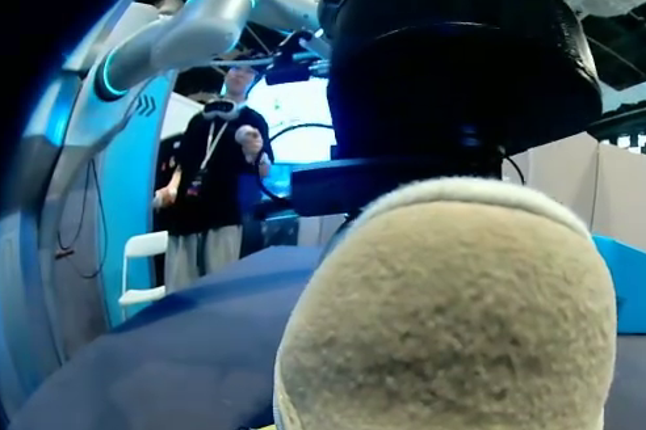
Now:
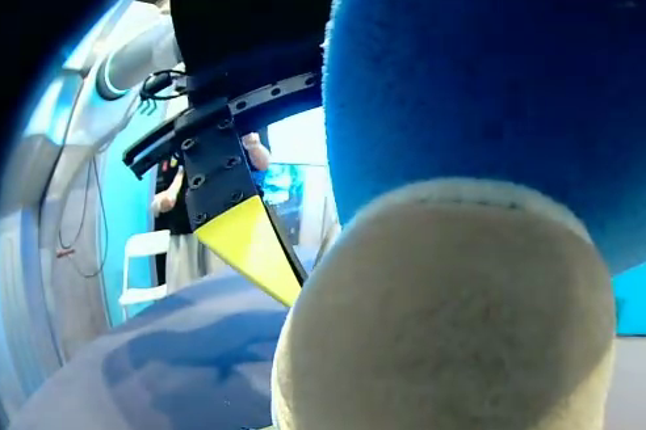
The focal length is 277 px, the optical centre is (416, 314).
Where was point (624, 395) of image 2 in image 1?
[624, 393]
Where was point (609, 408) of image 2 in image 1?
[610, 406]
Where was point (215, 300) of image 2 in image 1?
[215, 301]
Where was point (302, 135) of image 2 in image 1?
[301, 136]
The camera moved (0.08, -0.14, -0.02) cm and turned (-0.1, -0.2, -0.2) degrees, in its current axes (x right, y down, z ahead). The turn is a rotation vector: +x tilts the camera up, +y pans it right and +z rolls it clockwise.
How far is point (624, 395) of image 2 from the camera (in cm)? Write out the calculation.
Same point in image 1: (624, 393)
Lens distortion: too large to triangulate
Depth ≈ 20.3 cm
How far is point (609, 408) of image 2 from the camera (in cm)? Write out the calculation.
Same point in image 1: (610, 406)
Lens distortion: too large to triangulate
Depth ≈ 18.4 cm
